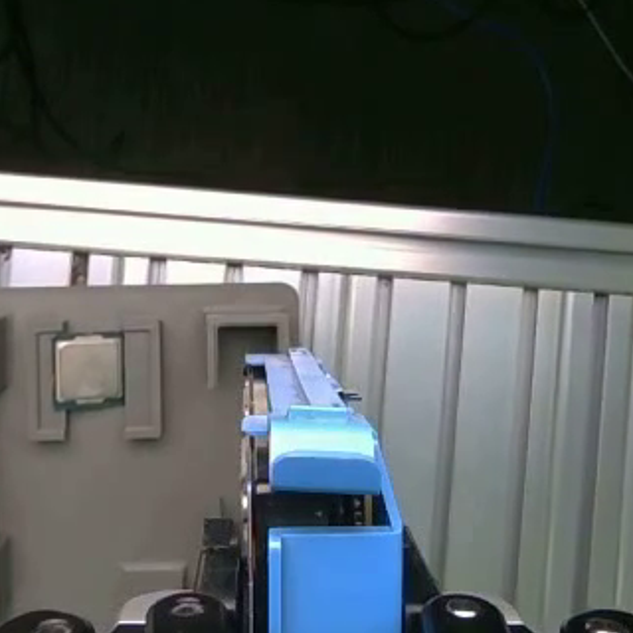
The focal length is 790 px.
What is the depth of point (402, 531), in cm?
13.2
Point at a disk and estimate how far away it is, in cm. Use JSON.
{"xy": [317, 448], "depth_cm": 13.2}
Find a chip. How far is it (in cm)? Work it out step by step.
Location: (84, 368)
Edge pixels: (89, 335), (89, 404)
Size in the image = 404 - 335 = 69 px
Real size ~ 3.4 cm
Distance from the camera = focal length * real size / size in the image = 790 * 3.4 / 69 = 38.9 cm
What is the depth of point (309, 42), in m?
1.261
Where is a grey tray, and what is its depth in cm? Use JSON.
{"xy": [109, 539], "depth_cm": 39.6}
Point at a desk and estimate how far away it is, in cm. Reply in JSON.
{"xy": [582, 440], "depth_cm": 42.1}
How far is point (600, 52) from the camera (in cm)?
128.7
